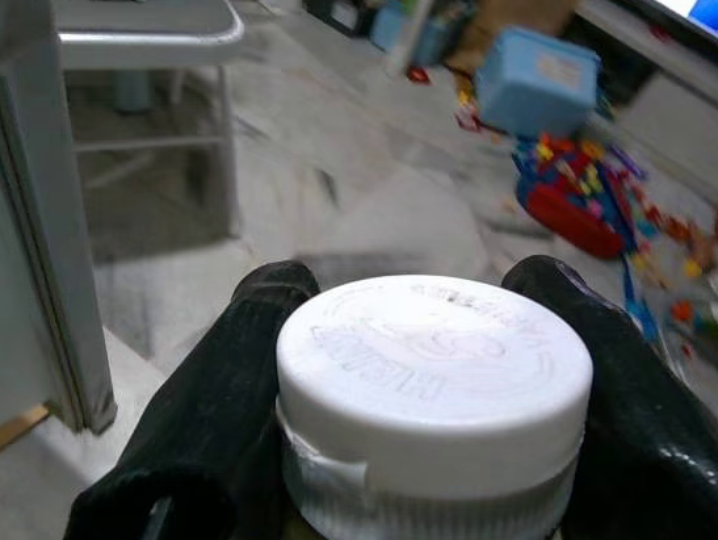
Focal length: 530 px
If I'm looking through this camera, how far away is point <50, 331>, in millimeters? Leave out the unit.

390

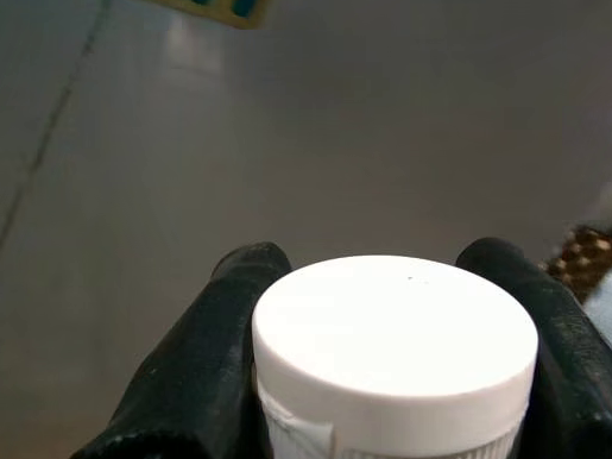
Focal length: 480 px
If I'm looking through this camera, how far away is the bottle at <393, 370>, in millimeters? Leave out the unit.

54

